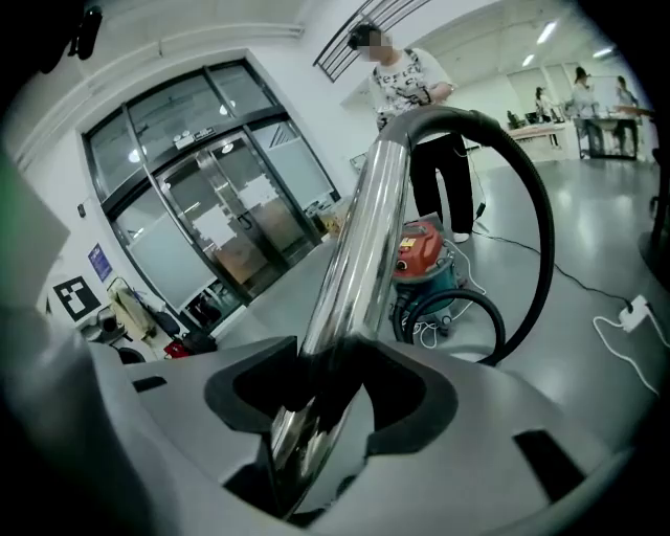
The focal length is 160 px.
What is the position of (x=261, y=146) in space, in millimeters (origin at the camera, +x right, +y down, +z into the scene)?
(-1254, -2119, 2389)

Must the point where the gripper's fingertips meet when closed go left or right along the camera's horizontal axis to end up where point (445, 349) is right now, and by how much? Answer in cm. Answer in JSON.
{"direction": "right", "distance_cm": 52.7}

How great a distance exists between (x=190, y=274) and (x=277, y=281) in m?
1.440

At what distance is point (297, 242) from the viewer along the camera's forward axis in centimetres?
284.6

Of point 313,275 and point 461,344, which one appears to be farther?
point 313,275

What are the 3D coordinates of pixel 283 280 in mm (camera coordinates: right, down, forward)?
(-764, 303, 2527)

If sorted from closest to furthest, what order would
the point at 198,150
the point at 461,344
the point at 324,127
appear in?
the point at 461,344
the point at 198,150
the point at 324,127

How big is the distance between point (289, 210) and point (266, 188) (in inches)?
21.74

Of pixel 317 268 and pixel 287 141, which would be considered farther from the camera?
pixel 287 141

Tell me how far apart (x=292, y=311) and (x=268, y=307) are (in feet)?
1.981

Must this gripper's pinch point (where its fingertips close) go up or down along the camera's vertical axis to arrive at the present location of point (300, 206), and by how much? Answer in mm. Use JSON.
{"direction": "up", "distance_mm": 1070}

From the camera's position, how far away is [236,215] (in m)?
2.249

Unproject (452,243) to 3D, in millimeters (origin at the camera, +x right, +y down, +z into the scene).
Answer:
(965, -143, 1056)

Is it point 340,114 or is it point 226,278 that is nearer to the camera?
point 226,278

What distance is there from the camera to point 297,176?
9.155 ft

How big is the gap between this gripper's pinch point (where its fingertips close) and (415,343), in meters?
0.789

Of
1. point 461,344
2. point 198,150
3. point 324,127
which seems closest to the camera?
point 461,344

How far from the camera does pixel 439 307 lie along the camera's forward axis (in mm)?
627

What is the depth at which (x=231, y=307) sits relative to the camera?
2355mm

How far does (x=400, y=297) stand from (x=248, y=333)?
176.8 cm

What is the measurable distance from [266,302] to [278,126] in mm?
3326

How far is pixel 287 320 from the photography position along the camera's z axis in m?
1.465

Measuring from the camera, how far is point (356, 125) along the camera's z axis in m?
2.979

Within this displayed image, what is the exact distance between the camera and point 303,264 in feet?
8.613

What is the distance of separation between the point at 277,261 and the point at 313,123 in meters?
2.731

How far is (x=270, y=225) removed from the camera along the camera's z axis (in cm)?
256.1

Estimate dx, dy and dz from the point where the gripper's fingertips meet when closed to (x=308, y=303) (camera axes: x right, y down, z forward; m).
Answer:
(-0.206, 0.359, 1.426)
